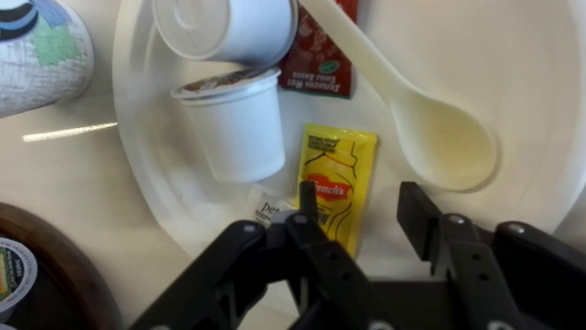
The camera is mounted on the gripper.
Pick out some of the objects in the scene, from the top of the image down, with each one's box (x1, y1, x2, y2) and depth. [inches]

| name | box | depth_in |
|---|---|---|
| white plastic spoon | [299, 0, 497, 191] | 6.3 |
| red sriracha sauce packet | [279, 0, 359, 99] | 6.4 |
| white plate | [114, 0, 586, 276] | 5.6 |
| white patterned cup | [0, 0, 94, 118] | 6.5 |
| yellow mustard packet | [299, 124, 378, 257] | 7.0 |
| small white packet | [246, 184, 295, 227] | 7.5 |
| round brown wooden tray | [0, 204, 121, 330] | 8.9 |

